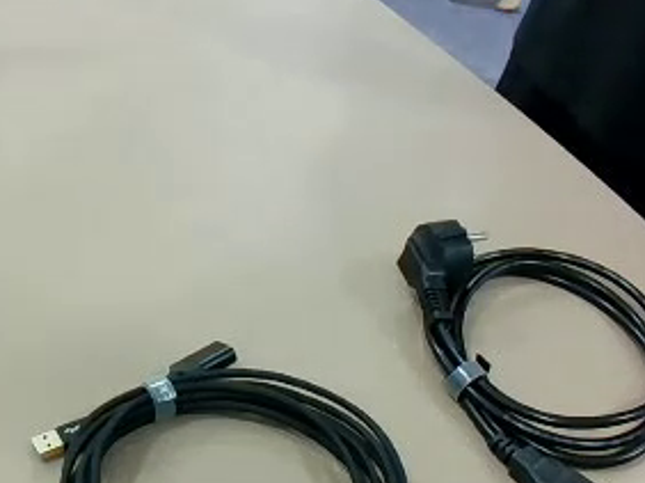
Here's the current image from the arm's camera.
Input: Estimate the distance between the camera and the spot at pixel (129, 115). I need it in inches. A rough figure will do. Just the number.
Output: 23
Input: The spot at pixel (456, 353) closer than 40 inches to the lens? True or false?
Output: true
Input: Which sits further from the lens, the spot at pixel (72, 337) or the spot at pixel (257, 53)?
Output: spot at pixel (257, 53)
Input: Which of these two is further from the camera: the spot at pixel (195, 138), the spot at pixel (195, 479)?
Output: spot at pixel (195, 138)
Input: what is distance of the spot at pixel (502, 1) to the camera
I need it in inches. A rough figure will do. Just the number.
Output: 121
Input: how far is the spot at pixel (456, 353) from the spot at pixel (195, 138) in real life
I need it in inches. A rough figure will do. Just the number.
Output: 10
